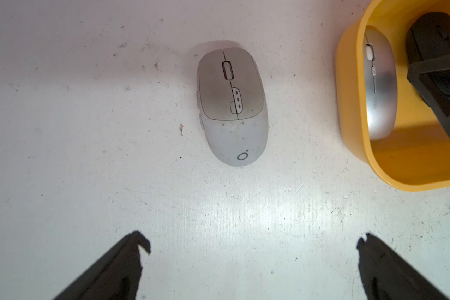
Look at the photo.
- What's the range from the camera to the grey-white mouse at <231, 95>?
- Roughly 21.1 cm from the viewpoint.
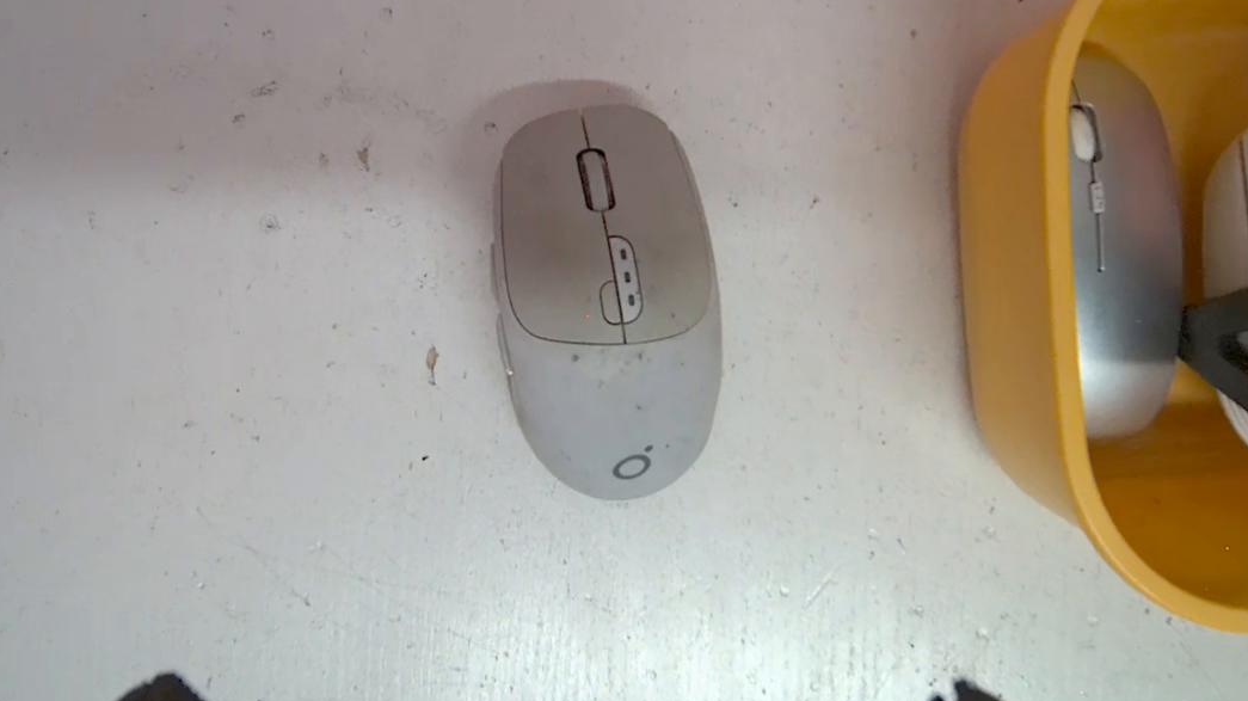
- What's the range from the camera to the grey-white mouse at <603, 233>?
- Roughly 21.9 cm from the viewpoint.
